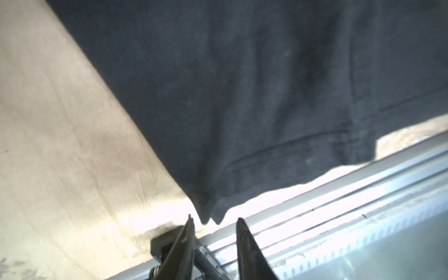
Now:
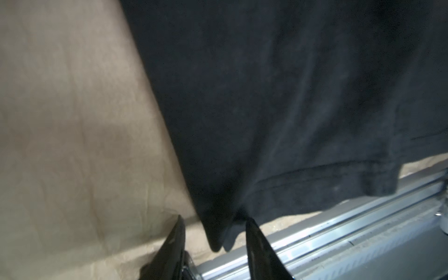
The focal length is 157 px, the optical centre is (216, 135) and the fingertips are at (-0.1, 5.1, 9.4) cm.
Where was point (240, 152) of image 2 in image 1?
[203, 137]
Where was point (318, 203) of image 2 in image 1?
[295, 177]
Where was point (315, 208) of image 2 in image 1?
[294, 181]
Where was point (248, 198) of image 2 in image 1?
[226, 177]
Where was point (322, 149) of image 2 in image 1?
[287, 125]
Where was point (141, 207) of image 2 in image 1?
[137, 190]
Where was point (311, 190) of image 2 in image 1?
[285, 165]
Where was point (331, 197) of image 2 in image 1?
[306, 170]
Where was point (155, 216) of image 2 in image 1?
[150, 198]
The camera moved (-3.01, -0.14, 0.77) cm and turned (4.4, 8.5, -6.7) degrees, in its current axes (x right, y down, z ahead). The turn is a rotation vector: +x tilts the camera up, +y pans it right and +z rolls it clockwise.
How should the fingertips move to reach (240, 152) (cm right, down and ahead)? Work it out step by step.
Match in image 1: (203, 137)
Lens distortion: small
Corrected for the turn = (203, 137) rotated by (-4.4, -8.5, 6.7) degrees = (178, 146)
Shift in x = 178 - 240 = -62 px
Pixels from centre = 178 - 216 = -38 px
Depth = (focal length · move right - pixels from centre · move ahead) / shift = (157 · (-3.01) - (-38) · 0.77) / (-62) = (-472.57 - (-29.26)) / (-62) = -443.31 / (-62) = 7.2 cm
Right of the camera = (x - centre x) · depth / focal length = (240 - 216) · 7.2 / 157 = 1.1 cm
Down from the camera = (y - centre y) · depth / focal length = (152 - 135) · 7.2 / 157 = 0.8 cm
From the fingertips = (right, down, depth) - fingertips = (1.1, 0.8, 7.2) - (-0.1, 5.1, 9.4) = (1.2, -4.3, -2.2) cm
Between the fingers? no
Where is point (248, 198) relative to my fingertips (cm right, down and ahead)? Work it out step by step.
Match in image 1: (226, 177)
Lens distortion: small
Corrected for the turn = (226, 177) rotated by (-4.4, -8.5, 6.7) degrees = (197, 190)
Shift in x = 197 - 248 = -51 px
Pixels from centre = 197 - 216 = -19 px
Depth = (focal length · move right - pixels from centre · move ahead) / shift = (157 · (-3.01) - (-19) · 0.77) / (-51) = (-472.57 - (-14.63)) / (-51) = -457.94 / (-51) = 9.0 cm
Right of the camera ≈ 1.8 cm
Down from the camera ≈ 3.4 cm
From the fingertips = (right, down, depth) - fingertips = (1.8, 3.4, 9.0) - (-0.1, 5.1, 9.4) = (1.9, -1.7, -0.4) cm
Between the fingers? maybe
